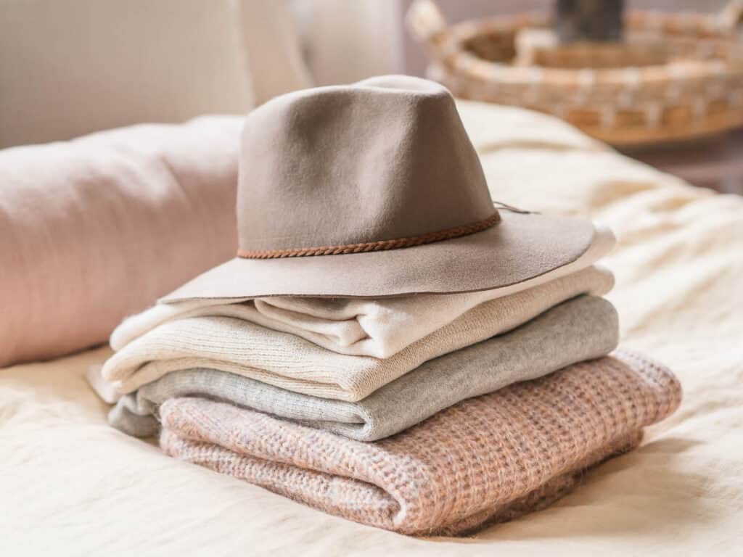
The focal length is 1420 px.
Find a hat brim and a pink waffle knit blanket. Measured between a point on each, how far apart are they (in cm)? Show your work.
Hat brim: at (416, 265), depth ≈ 102.0 cm
Pink waffle knit blanket: at (439, 449), depth ≈ 98.6 cm
Difference in the image plane ≈ 12.9 cm
Depth difference = 102.0 − 98.6 = 3.4 cm
Straight-line distance = √(difference in the image plane² + depth difference²) = √(12.9² + 3.4²) = 13.3 cm
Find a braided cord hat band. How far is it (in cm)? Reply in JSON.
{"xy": [375, 244], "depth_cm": 105.6}
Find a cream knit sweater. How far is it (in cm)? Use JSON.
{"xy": [316, 360], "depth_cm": 101.1}
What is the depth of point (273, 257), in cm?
110.5
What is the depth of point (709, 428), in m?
1.167
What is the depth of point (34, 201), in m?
1.242
